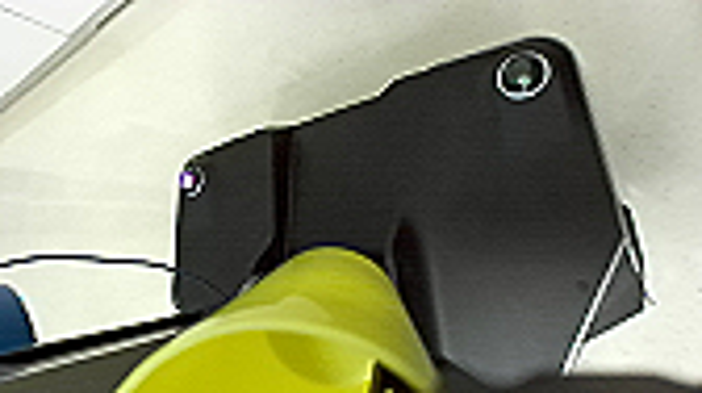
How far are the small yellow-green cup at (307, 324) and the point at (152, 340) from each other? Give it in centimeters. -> About 19.3 cm.
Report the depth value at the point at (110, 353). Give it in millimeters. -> I'd estimate 215 mm.
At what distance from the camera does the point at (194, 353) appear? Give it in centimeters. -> Looks like 13.0 cm.
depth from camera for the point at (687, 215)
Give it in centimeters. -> Close to 56.7 cm.
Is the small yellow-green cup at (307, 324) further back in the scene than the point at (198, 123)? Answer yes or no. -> No.
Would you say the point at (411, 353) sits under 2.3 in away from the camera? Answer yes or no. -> No.
